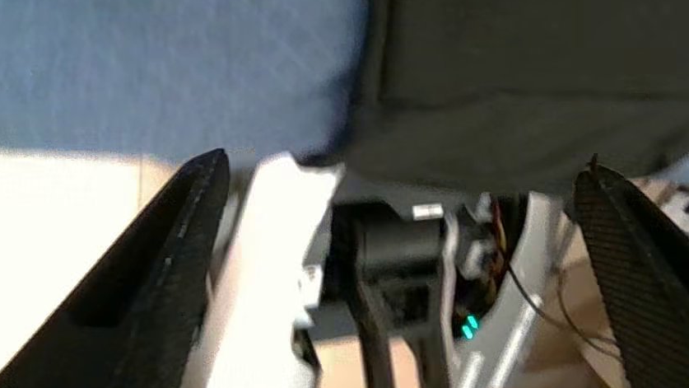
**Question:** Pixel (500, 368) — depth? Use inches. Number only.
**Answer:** 35.0

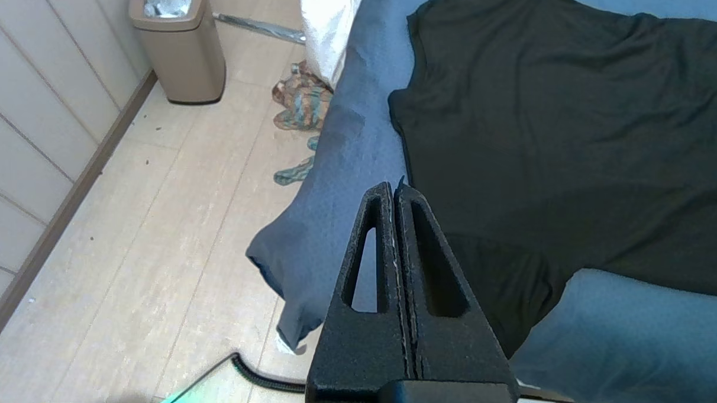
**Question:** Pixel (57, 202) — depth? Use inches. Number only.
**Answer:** 32.5

